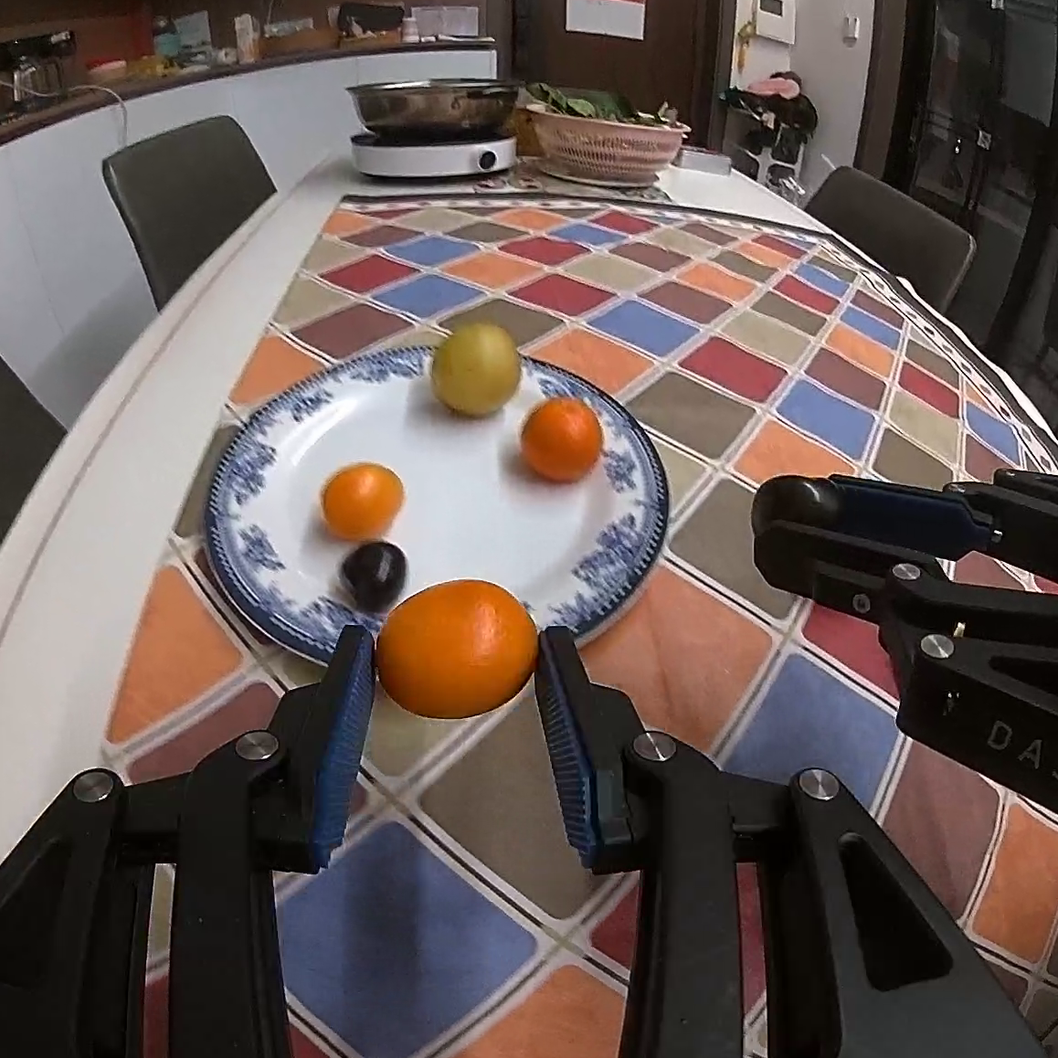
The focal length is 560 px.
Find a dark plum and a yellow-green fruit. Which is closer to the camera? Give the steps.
Dark plum: pixel (374, 572), depth ≈ 20.7 cm
Yellow-green fruit: pixel (475, 369), depth ≈ 27.6 cm
Compare the depths: 20.7 < 27.6
Closer: dark plum
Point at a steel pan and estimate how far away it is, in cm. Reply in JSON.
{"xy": [433, 121], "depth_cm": 64.4}
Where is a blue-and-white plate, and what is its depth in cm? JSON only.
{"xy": [630, 550], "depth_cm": 22.5}
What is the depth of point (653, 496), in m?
0.245
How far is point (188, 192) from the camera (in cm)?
69.9
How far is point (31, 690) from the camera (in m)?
0.186
